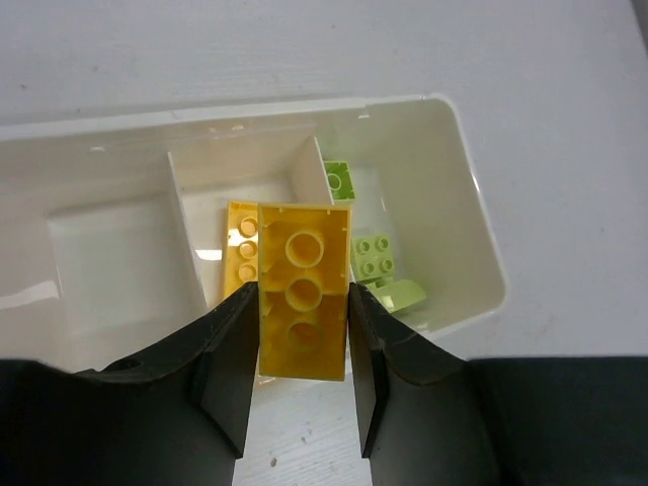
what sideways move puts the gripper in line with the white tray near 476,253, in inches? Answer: 4.1 inches to the right
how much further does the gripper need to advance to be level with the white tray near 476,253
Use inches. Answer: ~3.0 inches
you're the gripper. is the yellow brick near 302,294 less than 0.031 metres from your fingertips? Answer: Yes
